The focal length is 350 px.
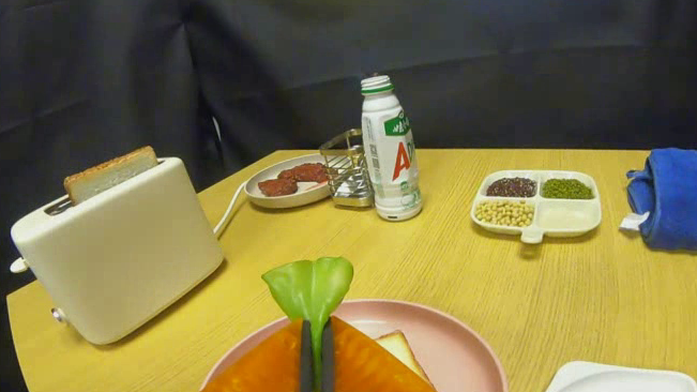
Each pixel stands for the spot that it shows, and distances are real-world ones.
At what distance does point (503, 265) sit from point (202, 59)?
3.419 feet

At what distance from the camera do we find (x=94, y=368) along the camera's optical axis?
0.253 meters

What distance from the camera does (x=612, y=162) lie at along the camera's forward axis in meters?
0.457

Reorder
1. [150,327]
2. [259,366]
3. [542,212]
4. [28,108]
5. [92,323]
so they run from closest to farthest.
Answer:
1. [259,366]
2. [92,323]
3. [150,327]
4. [542,212]
5. [28,108]

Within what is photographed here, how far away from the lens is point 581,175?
1.371ft

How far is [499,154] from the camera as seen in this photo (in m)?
0.602

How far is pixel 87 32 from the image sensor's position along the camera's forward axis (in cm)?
68.0

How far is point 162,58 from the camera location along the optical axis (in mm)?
887

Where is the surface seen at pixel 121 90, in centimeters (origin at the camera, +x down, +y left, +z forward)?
(-34.1, 64.0, 80.3)

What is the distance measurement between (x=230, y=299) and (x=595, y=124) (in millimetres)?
720

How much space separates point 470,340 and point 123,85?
3.434 feet

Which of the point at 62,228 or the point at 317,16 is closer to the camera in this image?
the point at 62,228

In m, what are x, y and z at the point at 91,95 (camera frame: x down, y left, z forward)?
(-0.310, 0.699, 0.735)

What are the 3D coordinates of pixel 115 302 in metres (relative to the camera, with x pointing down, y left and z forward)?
(0.133, 0.241, 0.293)

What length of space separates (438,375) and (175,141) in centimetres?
100.7

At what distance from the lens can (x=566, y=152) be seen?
0.535 m

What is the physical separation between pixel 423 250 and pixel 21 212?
0.941 meters

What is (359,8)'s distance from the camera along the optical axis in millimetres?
682

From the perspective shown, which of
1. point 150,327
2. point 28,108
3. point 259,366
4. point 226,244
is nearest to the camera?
point 259,366

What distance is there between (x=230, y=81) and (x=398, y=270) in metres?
0.851

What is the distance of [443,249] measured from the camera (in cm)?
38.1

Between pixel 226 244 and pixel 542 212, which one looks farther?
pixel 226 244

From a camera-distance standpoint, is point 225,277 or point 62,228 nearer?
point 62,228
